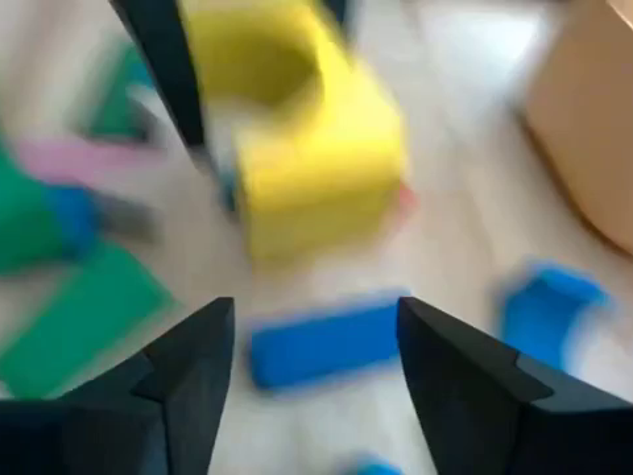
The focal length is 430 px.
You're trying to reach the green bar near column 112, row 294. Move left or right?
Left
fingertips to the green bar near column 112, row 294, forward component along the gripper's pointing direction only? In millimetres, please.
About 40mm
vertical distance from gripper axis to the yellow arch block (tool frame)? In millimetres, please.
43mm up
